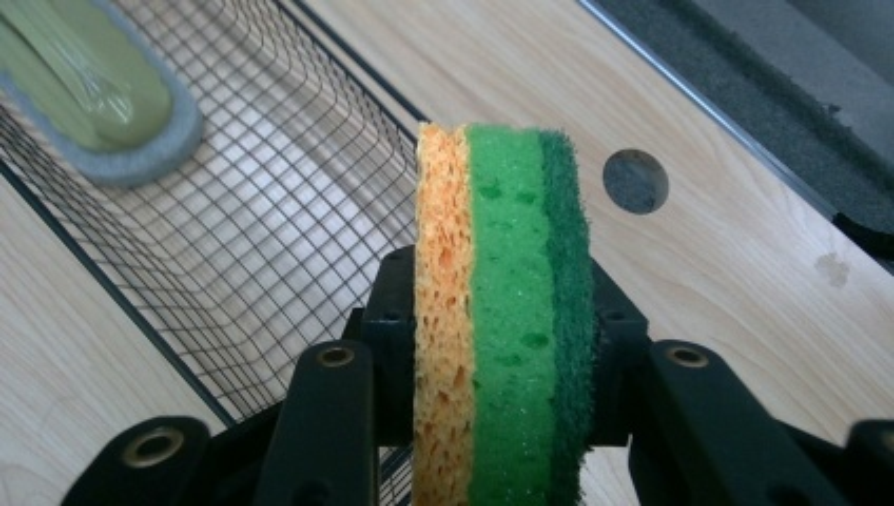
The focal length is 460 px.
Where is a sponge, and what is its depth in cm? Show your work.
Position in the image: (504, 281)
Opposite edges: (415, 313), (592, 315)
Span in pixels = √((592 - 415)² + (315 - 313)²) = 177 px
Actual span ≈ 2.8 cm
Distance from the camera = focal length · actual span / span in pixels = 460 · 2.8 / 177 = 7.3 cm
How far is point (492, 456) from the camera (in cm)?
6.9
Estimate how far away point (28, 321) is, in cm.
25.2
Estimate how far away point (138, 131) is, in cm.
25.5
